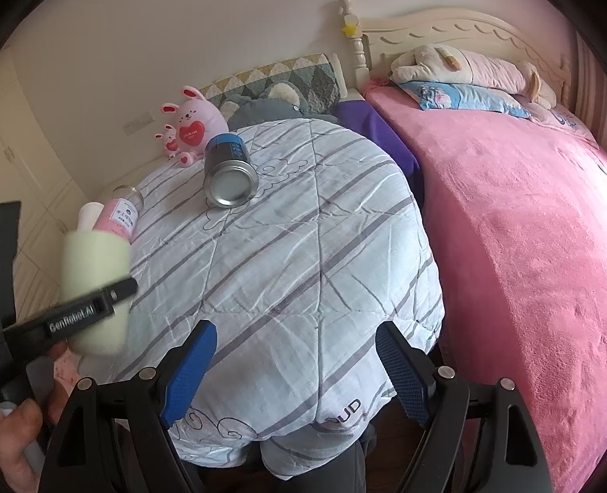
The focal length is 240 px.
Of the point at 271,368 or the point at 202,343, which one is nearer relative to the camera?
the point at 202,343

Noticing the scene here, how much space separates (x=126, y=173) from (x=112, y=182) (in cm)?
19.0

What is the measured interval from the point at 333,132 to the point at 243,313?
31.7cm

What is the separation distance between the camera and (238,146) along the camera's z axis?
0.291 metres

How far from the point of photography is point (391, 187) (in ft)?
0.823

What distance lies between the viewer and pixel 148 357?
0.567 feet

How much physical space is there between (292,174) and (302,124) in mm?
170

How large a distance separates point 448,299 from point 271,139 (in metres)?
0.497

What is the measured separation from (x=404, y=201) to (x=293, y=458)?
0.307 meters

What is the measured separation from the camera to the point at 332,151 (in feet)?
1.064

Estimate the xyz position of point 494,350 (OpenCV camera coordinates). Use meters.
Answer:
(0.326, 0.168, 0.287)

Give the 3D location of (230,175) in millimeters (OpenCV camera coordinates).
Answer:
(-81, -80, 257)

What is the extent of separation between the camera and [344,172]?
283 millimetres

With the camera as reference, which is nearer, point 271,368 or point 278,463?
point 271,368

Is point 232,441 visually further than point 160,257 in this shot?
No

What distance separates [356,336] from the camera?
0.524ft

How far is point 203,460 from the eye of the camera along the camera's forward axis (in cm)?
18.8

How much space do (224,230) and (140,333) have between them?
14.6 centimetres

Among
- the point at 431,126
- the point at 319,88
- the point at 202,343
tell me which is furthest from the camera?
the point at 319,88

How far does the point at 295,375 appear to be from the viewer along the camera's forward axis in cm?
14.6

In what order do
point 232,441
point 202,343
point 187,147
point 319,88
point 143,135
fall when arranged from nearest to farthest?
point 202,343 → point 232,441 → point 187,147 → point 319,88 → point 143,135

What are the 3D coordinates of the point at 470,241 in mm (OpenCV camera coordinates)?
(326, -14, 394)

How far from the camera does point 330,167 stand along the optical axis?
0.297 metres
